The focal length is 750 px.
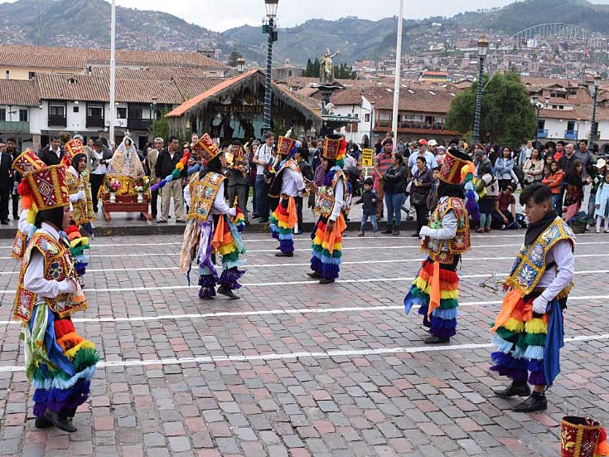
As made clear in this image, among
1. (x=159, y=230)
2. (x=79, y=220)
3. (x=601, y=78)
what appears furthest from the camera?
(x=601, y=78)

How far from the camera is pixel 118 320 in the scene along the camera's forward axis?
8.59 metres

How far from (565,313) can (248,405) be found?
5051mm

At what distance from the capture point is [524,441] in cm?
580

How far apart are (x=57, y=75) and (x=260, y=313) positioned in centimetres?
6988

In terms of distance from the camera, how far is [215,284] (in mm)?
9727

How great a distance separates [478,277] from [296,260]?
9.91ft

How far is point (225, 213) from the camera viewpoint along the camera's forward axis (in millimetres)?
9555

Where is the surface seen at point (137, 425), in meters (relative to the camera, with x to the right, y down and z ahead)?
(-1.28, 1.52, 5.76)

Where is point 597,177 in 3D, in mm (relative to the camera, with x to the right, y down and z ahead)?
(7270, -1275, 19116)

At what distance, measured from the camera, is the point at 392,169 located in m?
16.3

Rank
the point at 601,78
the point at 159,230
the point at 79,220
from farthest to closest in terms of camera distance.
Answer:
the point at 601,78 > the point at 159,230 > the point at 79,220

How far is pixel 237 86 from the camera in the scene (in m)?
26.7

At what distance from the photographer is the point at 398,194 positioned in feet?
53.7

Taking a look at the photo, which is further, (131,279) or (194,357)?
(131,279)

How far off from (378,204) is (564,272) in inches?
475

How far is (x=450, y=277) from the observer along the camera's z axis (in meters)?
7.90

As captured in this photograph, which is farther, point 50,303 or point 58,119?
point 58,119

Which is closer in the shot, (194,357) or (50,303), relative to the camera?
(50,303)

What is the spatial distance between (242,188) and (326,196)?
5748mm

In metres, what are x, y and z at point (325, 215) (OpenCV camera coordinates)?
(0.30, -0.19, 11.03)

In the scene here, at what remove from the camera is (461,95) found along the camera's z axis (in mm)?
75705

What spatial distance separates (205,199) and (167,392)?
11.5ft
